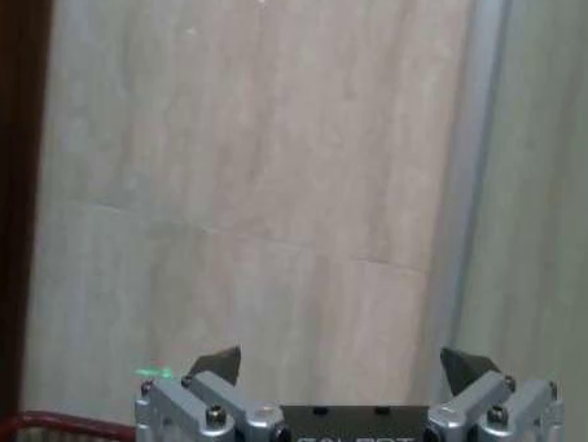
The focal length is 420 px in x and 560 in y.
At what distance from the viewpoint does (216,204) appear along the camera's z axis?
53.4cm

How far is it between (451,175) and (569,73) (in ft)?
0.651

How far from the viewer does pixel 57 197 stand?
1.719 ft

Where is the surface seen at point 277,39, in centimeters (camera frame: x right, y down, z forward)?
(-2.0, -16.8, 52.2)

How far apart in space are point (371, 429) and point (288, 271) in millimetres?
405

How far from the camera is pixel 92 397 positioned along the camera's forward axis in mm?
546

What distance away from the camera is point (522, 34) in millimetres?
510

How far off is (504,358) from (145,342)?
48.4cm

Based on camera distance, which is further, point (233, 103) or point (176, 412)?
point (233, 103)

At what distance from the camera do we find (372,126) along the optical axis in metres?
0.536

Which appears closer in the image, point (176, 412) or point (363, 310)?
point (176, 412)

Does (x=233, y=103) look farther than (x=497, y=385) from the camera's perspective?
Yes

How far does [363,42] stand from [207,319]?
330mm

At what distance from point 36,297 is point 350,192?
1.312 feet

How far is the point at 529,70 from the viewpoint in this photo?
1.730 feet

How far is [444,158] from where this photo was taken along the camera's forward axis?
0.543m

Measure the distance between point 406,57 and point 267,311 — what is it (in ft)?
0.994

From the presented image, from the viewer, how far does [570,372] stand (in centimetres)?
58.1

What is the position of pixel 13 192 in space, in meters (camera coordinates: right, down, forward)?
(-0.323, -0.025, 0.503)

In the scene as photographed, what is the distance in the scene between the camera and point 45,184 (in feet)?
1.713

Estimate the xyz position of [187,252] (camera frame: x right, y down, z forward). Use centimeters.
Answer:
(-13.3, 2.9, 53.6)
